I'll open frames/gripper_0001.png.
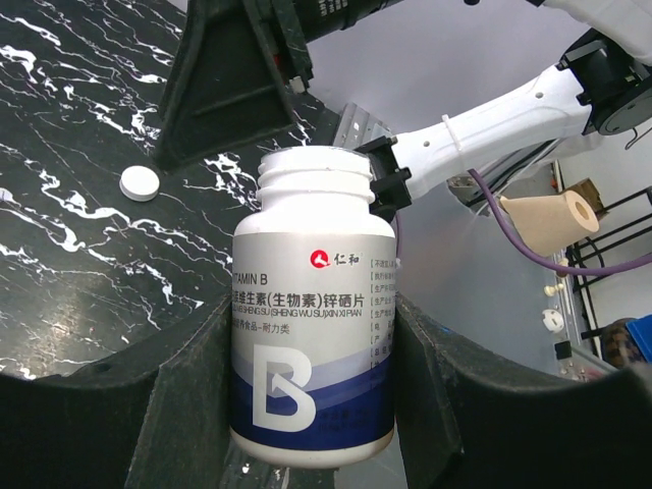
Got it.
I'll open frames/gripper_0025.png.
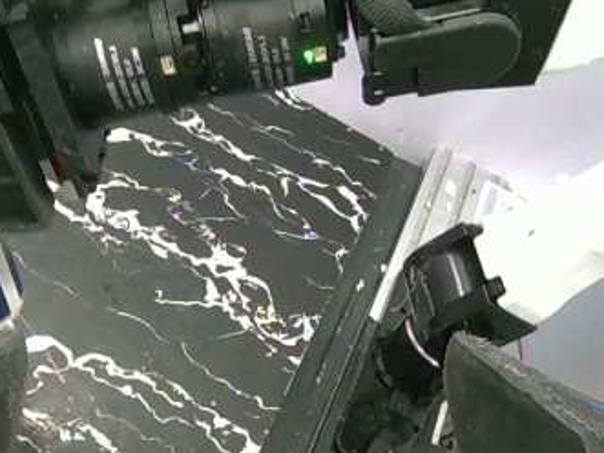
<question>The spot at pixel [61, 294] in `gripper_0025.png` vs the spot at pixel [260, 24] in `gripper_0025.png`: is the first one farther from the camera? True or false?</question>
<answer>true</answer>
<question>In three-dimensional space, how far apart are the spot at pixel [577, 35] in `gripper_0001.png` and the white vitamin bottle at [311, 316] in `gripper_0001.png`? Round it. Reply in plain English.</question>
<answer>It comes to 72 cm.</answer>
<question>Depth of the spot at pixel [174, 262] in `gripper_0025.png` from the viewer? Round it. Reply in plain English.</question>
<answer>Somewhere near 57 cm.</answer>
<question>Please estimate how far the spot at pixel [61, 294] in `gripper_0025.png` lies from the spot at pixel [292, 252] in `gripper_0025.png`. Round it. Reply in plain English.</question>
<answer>The distance is about 20 cm.</answer>
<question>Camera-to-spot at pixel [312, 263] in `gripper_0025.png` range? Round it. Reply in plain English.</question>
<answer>About 63 cm from the camera.</answer>
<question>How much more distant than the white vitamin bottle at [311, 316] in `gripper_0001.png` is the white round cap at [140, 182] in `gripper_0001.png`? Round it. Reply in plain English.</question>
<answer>34 cm farther.</answer>
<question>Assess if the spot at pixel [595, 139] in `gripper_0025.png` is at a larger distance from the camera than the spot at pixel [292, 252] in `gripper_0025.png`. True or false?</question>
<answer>true</answer>
